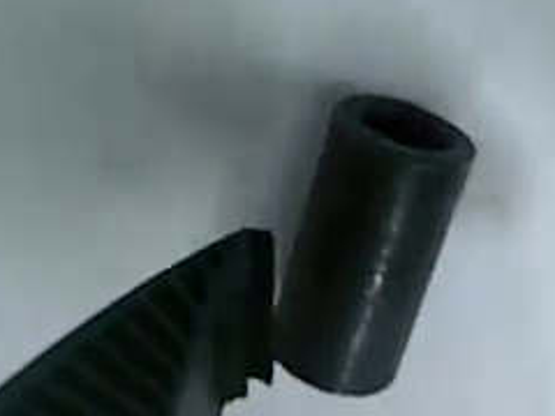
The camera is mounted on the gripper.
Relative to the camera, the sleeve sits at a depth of 12 centimeters.
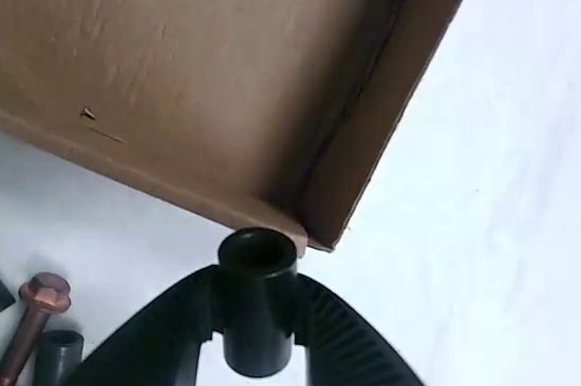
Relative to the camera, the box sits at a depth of 18 centimeters.
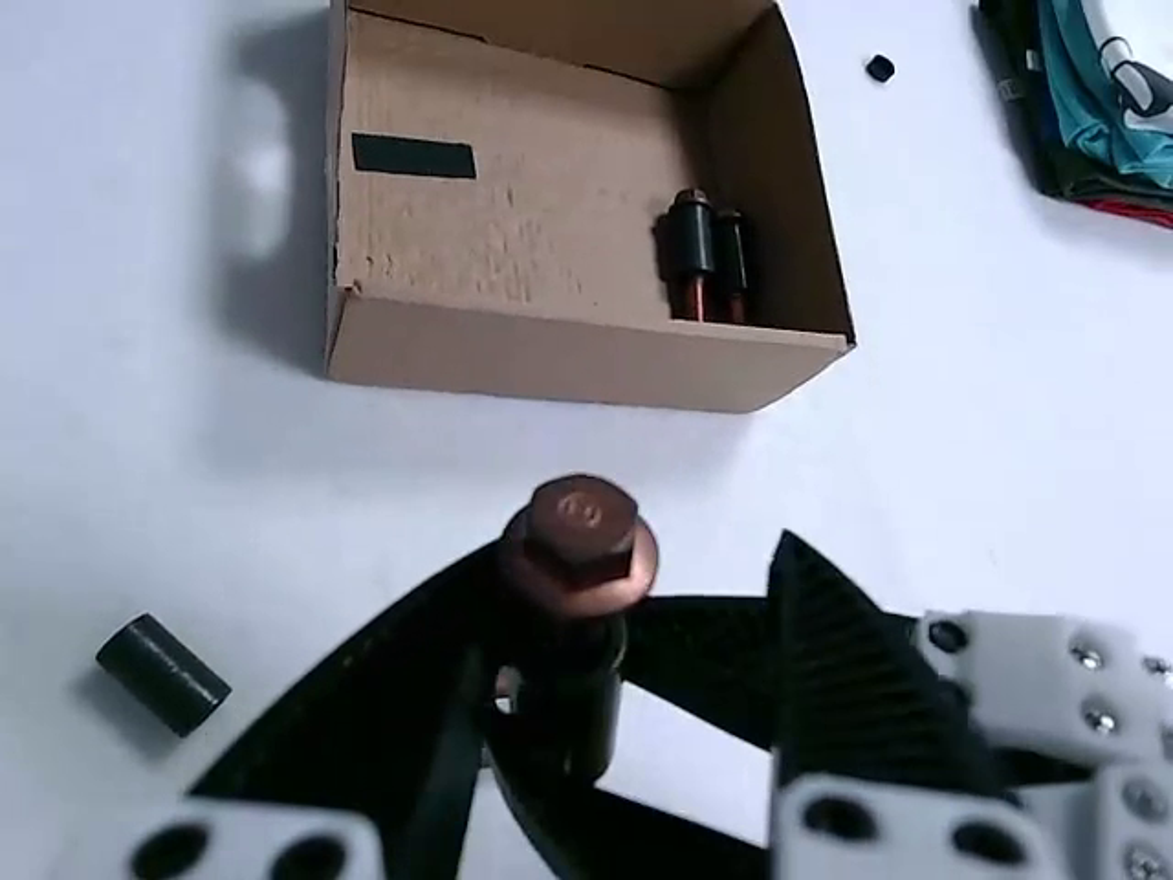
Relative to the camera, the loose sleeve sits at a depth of 23 centimeters.
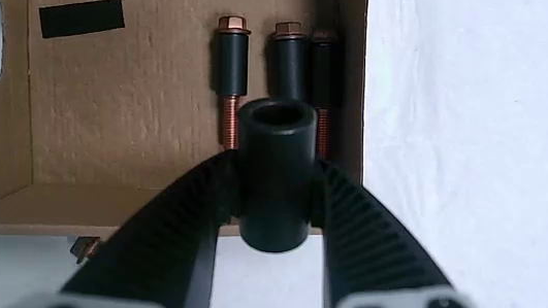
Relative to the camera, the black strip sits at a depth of 26 centimeters.
